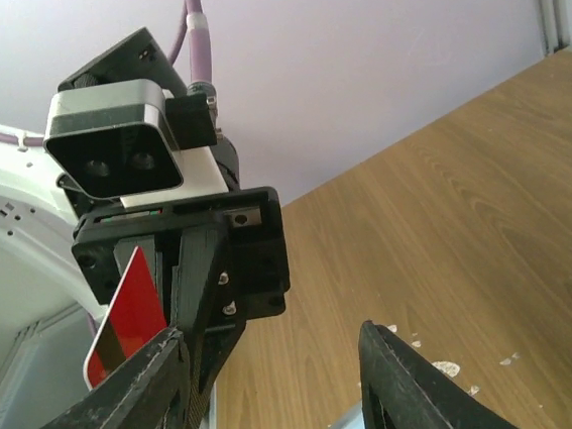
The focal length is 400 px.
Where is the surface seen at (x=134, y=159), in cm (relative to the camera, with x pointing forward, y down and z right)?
(14.7, -2.1, -5.7)

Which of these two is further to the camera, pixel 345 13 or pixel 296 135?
pixel 296 135

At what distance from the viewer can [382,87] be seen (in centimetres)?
71.6

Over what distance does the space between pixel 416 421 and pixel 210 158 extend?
14.5cm

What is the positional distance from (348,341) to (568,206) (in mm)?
293

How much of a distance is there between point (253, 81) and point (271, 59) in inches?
1.88

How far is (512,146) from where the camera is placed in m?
0.56

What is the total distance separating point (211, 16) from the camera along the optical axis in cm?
61.5

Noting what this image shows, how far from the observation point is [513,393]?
34.6cm

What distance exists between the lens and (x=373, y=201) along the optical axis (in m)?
0.63

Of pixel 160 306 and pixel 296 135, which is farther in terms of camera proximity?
pixel 296 135

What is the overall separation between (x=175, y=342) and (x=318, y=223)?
0.58 m

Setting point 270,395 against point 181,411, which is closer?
point 181,411

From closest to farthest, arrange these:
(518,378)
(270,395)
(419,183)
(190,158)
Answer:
(190,158), (518,378), (270,395), (419,183)

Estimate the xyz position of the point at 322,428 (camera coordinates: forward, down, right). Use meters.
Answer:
(0.407, 0.221, 0.037)

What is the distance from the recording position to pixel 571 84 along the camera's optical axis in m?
0.60

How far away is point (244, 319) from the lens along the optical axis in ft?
0.65

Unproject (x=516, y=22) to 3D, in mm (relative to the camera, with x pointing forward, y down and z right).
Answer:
(695, -336, 402)

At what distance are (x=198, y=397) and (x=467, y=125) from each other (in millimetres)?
641

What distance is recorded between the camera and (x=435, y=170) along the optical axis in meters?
0.61

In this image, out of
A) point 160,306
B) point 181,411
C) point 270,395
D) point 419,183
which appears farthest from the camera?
point 419,183

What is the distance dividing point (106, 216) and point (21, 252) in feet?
1.01

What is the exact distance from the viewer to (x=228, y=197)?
194 millimetres
